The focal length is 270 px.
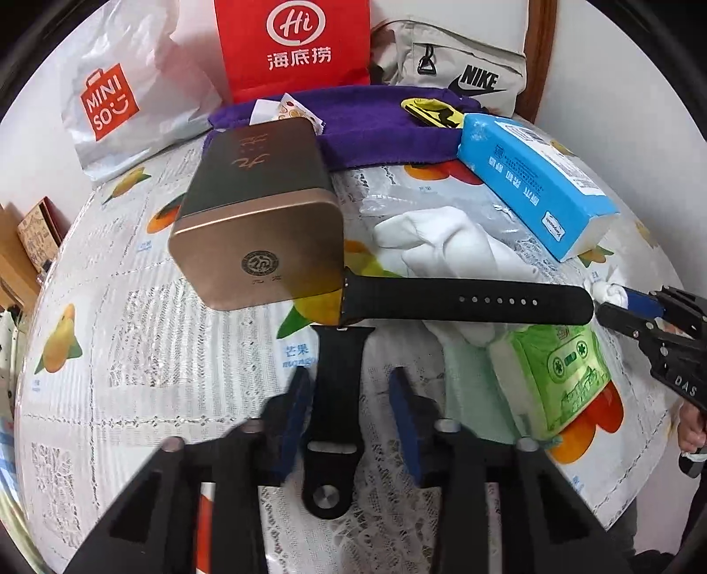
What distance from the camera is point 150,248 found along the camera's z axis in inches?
6.92

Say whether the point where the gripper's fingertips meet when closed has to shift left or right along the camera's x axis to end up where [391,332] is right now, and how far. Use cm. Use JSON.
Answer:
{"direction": "right", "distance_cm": 2.2}

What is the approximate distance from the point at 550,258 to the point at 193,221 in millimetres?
240

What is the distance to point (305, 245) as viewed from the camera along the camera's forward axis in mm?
120

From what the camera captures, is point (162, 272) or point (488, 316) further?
point (162, 272)

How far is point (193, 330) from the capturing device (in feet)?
0.451

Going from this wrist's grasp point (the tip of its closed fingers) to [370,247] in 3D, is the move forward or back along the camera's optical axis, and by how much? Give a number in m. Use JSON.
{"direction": "forward", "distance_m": 0.041}

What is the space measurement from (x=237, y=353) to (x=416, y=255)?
0.104 m

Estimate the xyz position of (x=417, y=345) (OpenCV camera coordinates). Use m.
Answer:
(0.035, 0.020, 0.133)

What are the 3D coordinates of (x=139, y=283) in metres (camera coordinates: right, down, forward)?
(-0.154, -0.017, 0.156)

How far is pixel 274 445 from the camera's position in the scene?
71mm

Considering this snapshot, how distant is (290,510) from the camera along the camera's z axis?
0.294 ft

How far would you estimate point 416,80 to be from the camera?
33.0 centimetres

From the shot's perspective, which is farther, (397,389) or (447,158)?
(447,158)

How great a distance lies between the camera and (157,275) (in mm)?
160

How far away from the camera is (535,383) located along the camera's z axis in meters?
0.090

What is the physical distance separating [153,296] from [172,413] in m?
0.086

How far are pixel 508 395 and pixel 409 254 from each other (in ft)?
0.281

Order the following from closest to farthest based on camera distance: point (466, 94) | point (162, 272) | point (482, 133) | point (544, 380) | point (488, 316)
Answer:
1. point (544, 380)
2. point (488, 316)
3. point (162, 272)
4. point (482, 133)
5. point (466, 94)

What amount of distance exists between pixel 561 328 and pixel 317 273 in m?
0.128

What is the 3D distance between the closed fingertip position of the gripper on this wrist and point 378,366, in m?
0.016

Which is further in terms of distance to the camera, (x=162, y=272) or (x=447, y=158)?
(x=447, y=158)

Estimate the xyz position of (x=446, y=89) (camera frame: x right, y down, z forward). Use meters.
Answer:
(0.160, -0.360, 0.321)

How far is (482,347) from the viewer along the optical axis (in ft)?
0.395

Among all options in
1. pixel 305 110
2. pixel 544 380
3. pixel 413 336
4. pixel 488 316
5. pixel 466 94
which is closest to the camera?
pixel 544 380

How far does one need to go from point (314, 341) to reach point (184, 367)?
0.074 metres

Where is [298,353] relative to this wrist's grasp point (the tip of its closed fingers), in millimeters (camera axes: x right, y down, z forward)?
(-25, -12, 1)
